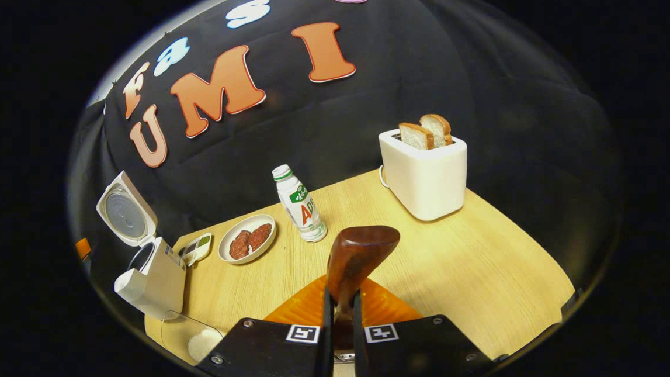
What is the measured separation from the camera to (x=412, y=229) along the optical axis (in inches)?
13.52

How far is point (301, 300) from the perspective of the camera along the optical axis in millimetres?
96

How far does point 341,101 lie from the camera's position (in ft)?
1.842

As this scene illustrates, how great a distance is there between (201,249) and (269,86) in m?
0.667

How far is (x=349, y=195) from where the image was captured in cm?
54.2

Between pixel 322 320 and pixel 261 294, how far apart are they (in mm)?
314

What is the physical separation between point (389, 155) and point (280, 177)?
235mm

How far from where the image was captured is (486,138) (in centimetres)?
56.9

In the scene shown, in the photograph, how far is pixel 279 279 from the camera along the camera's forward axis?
1.089 feet

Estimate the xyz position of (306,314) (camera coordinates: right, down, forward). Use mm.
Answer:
(-16, 78, 80)

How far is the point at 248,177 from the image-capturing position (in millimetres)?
668

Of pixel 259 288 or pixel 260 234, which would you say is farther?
pixel 260 234

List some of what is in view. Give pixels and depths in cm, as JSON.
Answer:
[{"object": "wooden spoon", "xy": [355, 258], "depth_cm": 7.9}, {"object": "tabletop", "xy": [479, 270], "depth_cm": 20.1}]

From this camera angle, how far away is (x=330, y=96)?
1.804 ft

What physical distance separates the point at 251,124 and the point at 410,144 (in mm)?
515

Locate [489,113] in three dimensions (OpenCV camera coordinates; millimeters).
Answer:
(612, -347, 501)

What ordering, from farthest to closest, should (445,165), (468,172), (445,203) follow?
(468,172), (445,203), (445,165)

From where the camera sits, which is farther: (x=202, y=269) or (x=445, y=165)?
(x=202, y=269)
